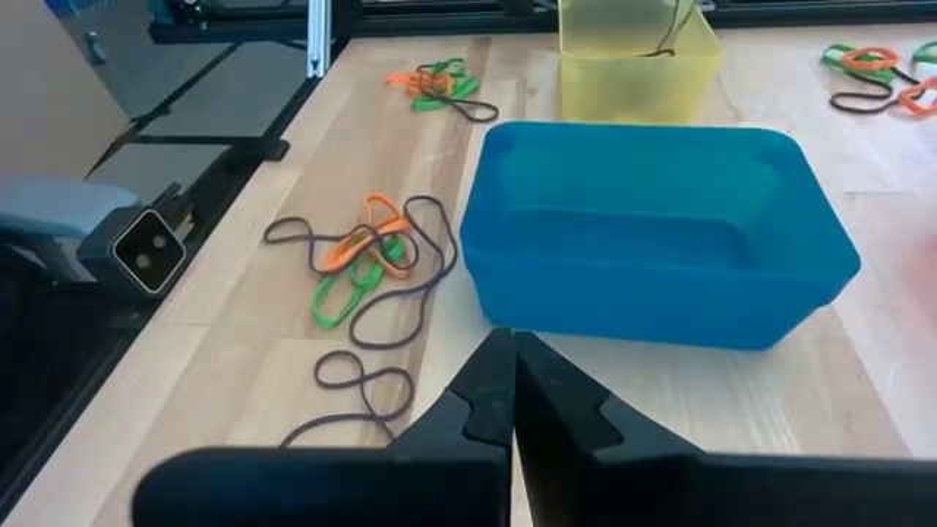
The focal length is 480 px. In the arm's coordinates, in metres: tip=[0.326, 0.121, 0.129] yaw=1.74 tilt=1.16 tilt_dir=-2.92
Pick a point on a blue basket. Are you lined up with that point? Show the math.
Blue basket: at (661, 227)
Where the gripper would land if lowered vertically: below the image
Offset right in the image ≈ 0.104 m
Offset up in the image ≈ 0.189 m
Image right, in the arm's axes = (cos(yaw), sin(yaw)) = (cos(1.74), sin(1.74)) = (-0.168, 0.986)
Image up, in the arm's axes = (-sin(yaw), cos(yaw)) = (-0.986, -0.168)
Move = offset right × image right + offset up × image up = 0.104 × (-0.168, 0.986) + 0.189 × (-0.986, -0.168) = (-0.204, 0.071) m
New position = tip + move = (0.326, 0.121) + (-0.204, 0.071) = (0.122, 0.192) m
Length of the move = √((-0.204)² + 0.071²) = 0.216 m
Lined up (within 0.02 m)? 0.216 ≥ 0.02, so no
